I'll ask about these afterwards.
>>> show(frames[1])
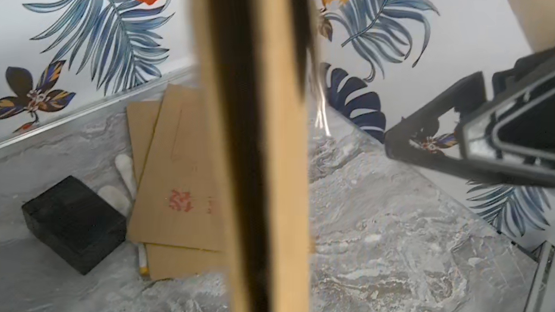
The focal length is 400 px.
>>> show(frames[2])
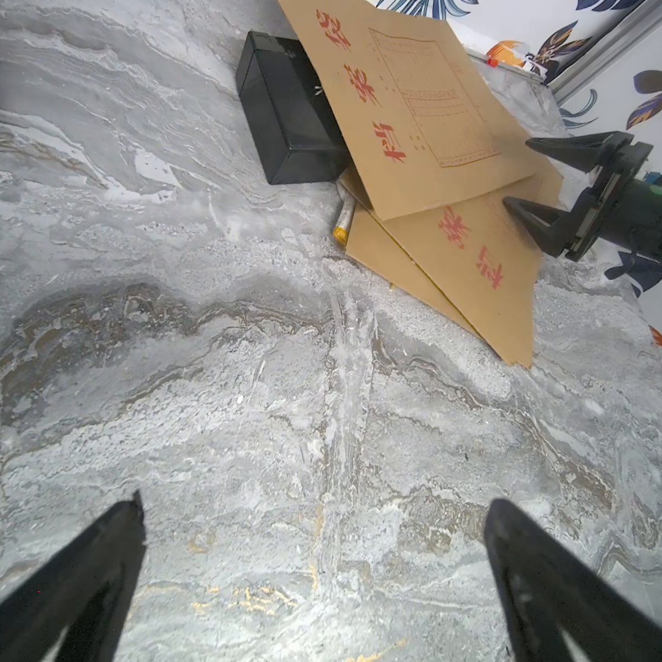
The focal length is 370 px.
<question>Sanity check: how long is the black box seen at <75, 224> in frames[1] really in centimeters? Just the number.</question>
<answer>10.9</answer>
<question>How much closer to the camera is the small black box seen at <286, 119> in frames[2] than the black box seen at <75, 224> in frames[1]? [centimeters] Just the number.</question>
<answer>20.3</answer>
